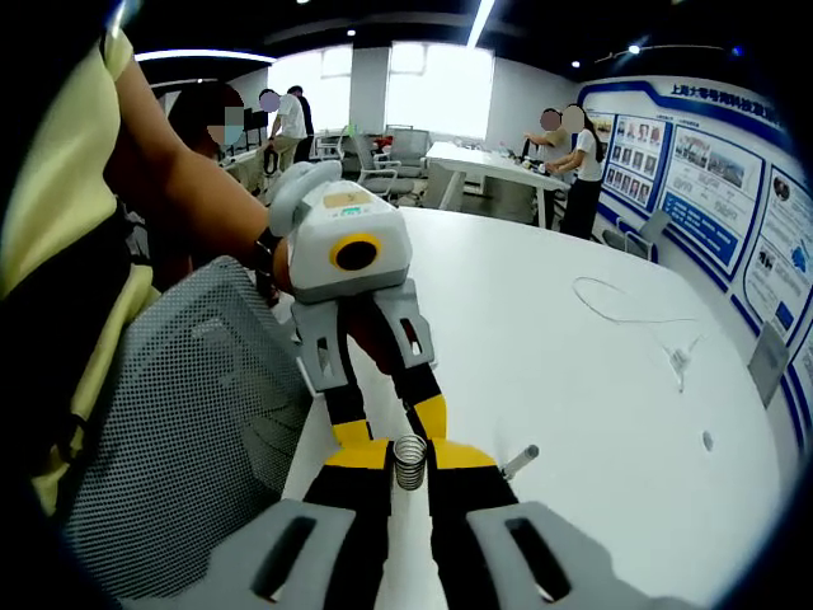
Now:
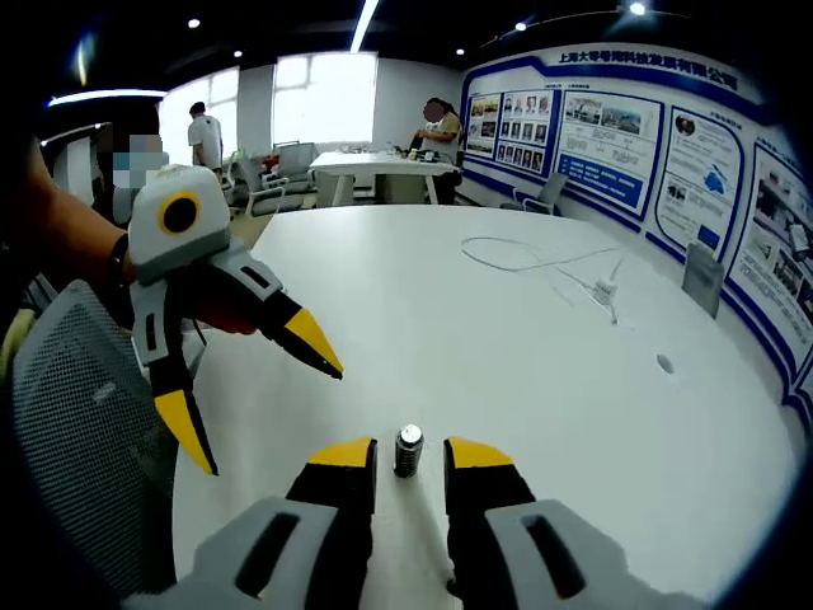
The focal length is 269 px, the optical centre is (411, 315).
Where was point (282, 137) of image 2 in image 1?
[395, 119]
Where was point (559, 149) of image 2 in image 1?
[666, 186]
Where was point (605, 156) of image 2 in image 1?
[707, 204]
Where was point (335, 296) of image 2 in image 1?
[464, 314]
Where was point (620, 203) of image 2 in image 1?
[714, 258]
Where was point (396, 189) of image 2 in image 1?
[506, 192]
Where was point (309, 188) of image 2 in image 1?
[420, 175]
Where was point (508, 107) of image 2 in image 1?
[621, 130]
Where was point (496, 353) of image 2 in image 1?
[584, 398]
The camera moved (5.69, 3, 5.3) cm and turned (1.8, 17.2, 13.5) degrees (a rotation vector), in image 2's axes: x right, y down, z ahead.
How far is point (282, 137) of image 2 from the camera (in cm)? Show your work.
Same point in image 1: (395, 119)
Lens distortion: too large to triangulate
Depth ~ 324.3 cm
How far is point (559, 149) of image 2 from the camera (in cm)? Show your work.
Same point in image 1: (666, 186)
Lens distortion: too large to triangulate
Depth ~ 205.4 cm
